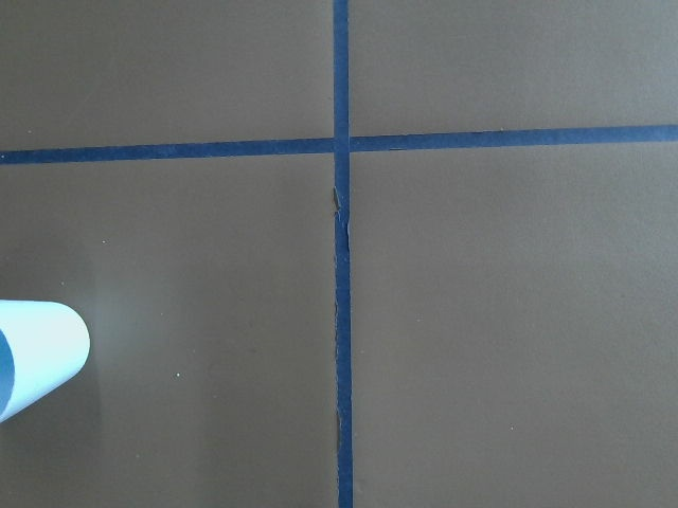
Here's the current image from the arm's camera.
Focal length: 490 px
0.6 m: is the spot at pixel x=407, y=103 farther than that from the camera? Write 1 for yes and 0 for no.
0
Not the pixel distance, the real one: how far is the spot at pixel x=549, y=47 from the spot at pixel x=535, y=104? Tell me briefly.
0.038 m or so.
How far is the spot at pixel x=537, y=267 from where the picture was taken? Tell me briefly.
Looks like 0.321 m.
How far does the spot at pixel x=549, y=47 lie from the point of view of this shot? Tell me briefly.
About 0.319 m from the camera.
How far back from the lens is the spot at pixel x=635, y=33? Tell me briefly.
0.314 m.
